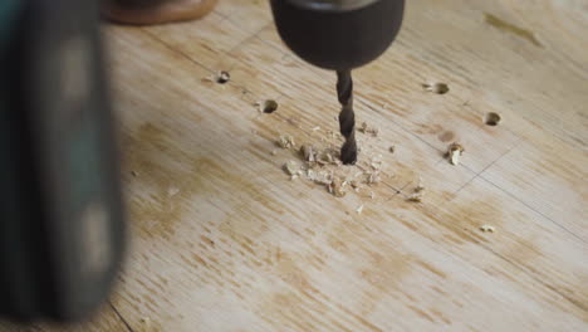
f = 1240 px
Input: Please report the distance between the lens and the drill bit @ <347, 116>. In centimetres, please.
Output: around 44 cm
